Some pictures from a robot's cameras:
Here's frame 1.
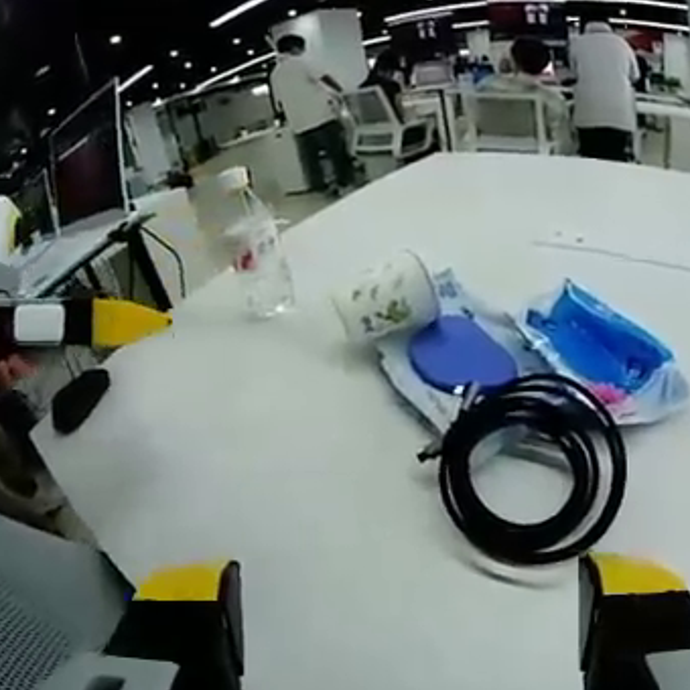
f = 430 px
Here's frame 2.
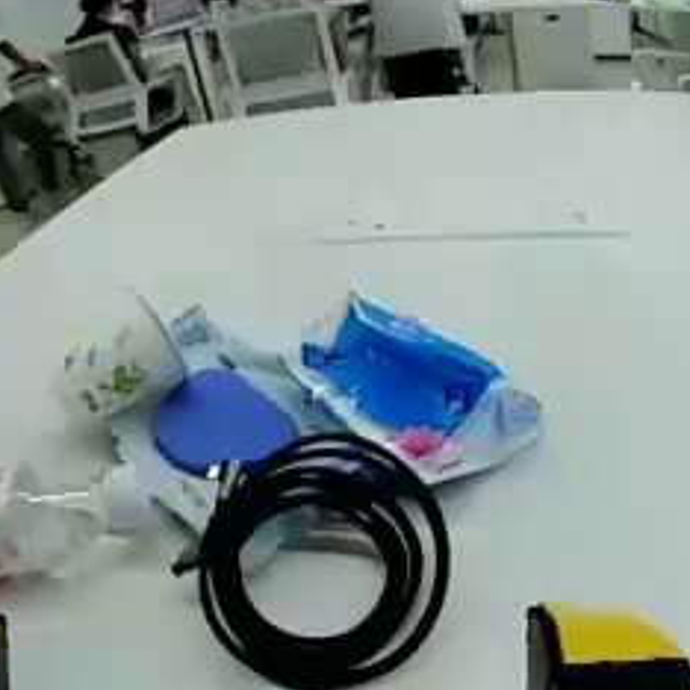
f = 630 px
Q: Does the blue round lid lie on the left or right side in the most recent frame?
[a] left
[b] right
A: a
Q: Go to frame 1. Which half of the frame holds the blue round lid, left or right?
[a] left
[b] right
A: b
